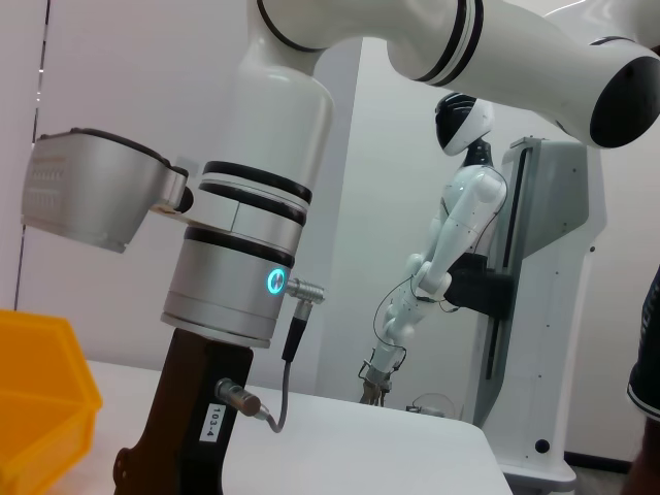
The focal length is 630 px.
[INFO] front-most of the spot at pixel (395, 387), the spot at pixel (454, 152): the spot at pixel (454, 152)
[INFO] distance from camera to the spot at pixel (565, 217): 1.9 m
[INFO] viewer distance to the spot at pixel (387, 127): 2.4 m
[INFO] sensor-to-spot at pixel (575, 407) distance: 2.8 m
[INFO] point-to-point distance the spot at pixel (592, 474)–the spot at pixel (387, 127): 1.8 m
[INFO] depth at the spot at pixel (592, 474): 2.8 m
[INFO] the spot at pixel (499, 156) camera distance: 2.5 m
